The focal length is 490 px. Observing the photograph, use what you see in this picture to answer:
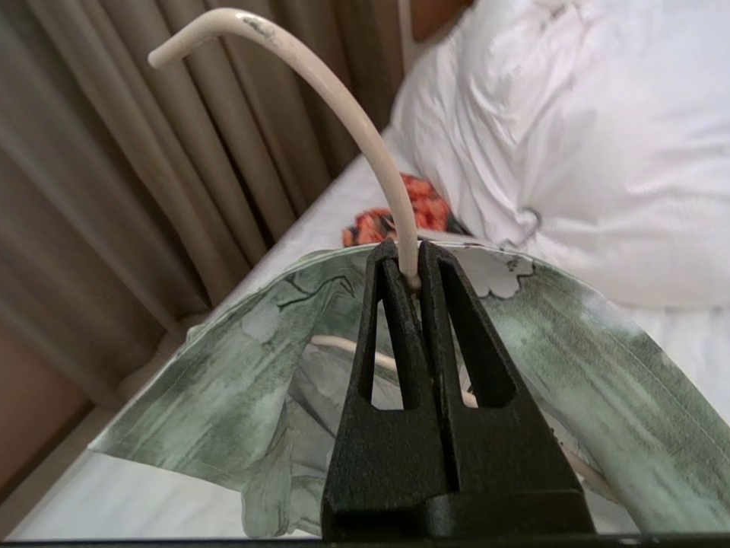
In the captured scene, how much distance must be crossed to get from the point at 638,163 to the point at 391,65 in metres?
1.447

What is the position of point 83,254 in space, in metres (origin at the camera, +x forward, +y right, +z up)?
(1.638, -0.935, 0.064)

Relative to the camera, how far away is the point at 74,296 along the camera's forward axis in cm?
167.0

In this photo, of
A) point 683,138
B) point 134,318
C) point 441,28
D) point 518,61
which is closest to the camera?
point 683,138

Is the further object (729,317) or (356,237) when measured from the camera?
(356,237)

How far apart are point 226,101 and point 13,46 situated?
0.573m

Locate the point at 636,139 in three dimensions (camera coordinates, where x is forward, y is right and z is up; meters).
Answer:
(0.771, 0.435, 0.216)

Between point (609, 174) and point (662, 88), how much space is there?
15.4 centimetres

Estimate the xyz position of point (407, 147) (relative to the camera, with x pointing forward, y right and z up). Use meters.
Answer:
(1.239, 0.109, 0.321)

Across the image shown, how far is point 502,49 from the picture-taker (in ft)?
2.937

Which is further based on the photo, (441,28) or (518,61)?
(441,28)

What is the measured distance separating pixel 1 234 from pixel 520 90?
147.7cm

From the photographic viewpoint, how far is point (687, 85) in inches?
29.63

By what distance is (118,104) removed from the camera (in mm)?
1419

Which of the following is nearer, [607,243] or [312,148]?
[607,243]

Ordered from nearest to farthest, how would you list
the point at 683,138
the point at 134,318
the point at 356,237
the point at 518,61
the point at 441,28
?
the point at 683,138 < the point at 518,61 < the point at 356,237 < the point at 441,28 < the point at 134,318

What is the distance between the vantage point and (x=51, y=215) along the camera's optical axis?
60.10 inches

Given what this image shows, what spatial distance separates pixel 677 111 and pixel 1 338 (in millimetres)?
1890

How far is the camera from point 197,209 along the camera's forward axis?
1686 millimetres

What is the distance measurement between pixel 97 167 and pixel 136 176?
12.8 centimetres

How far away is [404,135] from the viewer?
125.7cm

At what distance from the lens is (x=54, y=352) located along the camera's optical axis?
1.634m

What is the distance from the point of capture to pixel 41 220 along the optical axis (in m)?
1.511
